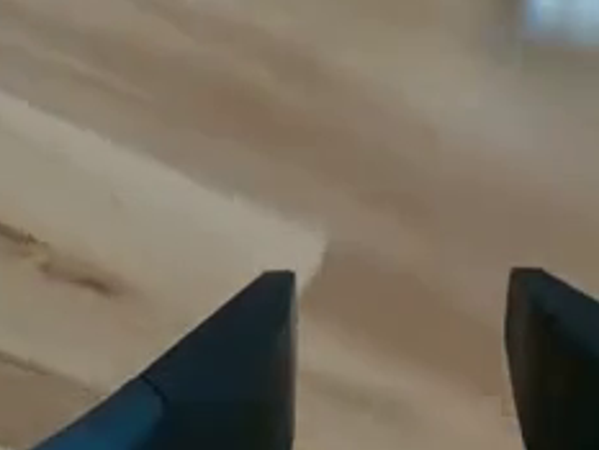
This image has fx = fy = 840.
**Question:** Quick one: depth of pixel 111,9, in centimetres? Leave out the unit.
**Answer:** 25.8

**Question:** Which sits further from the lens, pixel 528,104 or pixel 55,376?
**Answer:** pixel 55,376

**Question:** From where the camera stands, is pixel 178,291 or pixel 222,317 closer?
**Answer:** pixel 222,317

